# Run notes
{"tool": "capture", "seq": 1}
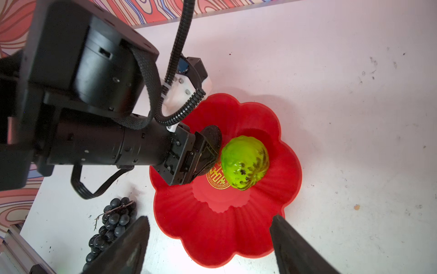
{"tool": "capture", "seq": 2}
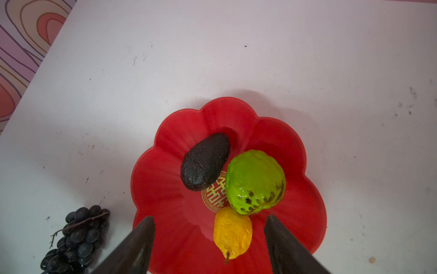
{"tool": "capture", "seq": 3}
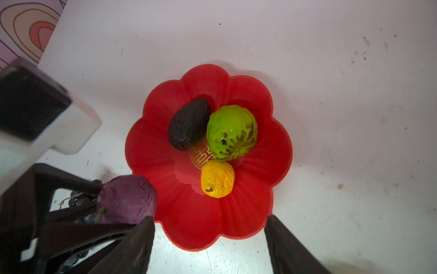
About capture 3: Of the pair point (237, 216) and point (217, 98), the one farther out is point (217, 98).
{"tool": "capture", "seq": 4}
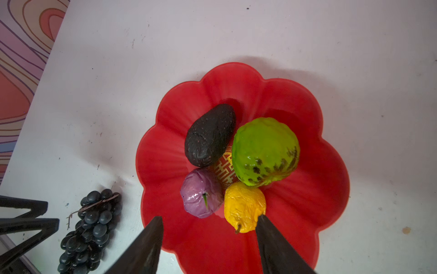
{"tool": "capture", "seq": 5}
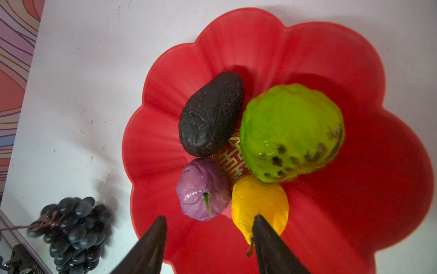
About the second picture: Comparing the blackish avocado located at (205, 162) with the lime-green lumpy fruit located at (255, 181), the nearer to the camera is the lime-green lumpy fruit.
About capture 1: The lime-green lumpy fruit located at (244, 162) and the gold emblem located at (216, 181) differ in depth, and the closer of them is the lime-green lumpy fruit.
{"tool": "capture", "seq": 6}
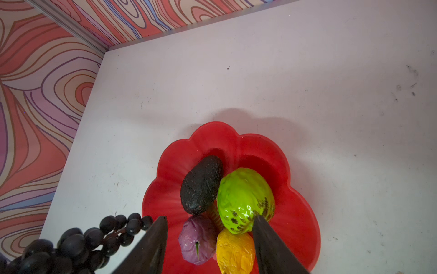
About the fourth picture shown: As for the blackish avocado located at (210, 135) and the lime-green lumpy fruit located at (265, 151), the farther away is the blackish avocado.
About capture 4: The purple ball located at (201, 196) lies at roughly 184 mm from the camera.
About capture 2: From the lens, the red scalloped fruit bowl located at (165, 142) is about 246 mm away.
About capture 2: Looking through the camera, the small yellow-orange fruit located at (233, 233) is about 184 mm away.
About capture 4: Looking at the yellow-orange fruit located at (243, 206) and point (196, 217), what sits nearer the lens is the yellow-orange fruit located at (243, 206).
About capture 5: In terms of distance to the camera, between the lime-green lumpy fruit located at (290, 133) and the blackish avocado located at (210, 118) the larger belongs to the blackish avocado.
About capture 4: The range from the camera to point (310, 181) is 176 mm.
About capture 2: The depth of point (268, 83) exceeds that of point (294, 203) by 74 mm.
